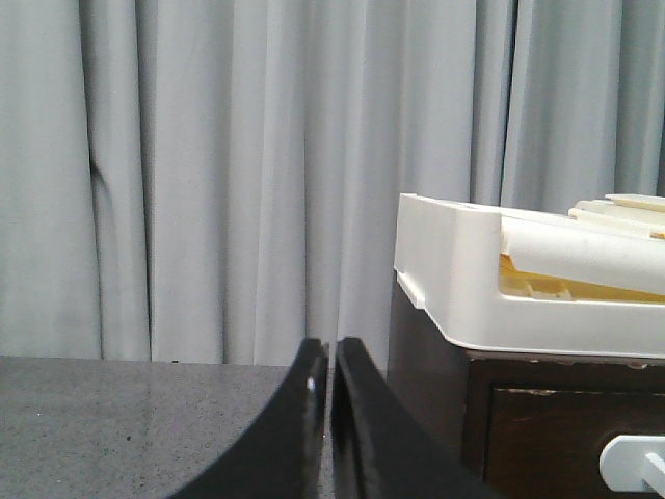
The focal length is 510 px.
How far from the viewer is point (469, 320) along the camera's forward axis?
0.870 feet

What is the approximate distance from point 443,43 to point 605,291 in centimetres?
57.5

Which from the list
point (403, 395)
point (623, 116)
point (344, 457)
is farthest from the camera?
point (623, 116)

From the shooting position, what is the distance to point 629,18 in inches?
30.65

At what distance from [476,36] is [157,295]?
0.612m

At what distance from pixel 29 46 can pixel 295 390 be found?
81.9 cm

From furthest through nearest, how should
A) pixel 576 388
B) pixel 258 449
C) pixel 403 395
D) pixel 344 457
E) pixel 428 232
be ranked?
pixel 403 395 > pixel 428 232 > pixel 576 388 > pixel 344 457 > pixel 258 449

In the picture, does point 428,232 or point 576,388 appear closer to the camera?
point 576,388

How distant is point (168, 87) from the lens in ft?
2.426

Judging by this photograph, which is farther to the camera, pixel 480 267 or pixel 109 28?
pixel 109 28

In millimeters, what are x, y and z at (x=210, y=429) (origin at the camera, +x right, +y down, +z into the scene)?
(-143, 234, 600)

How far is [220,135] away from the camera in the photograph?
2.522 ft

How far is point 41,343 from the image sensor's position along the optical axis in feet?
2.597

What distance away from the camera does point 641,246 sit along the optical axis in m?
0.268

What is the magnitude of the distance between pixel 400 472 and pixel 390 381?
1.516ft

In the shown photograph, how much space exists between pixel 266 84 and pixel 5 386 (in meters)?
0.543

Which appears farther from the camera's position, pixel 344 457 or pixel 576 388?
pixel 576 388

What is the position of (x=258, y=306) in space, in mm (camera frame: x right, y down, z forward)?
(-114, 118, 779)

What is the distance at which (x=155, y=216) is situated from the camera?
2.501 feet

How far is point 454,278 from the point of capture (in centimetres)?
27.6

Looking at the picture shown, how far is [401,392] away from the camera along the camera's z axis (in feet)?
1.436

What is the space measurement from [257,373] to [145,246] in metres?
0.255

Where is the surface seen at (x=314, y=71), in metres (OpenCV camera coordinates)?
(-0.028, -0.236, 0.769)
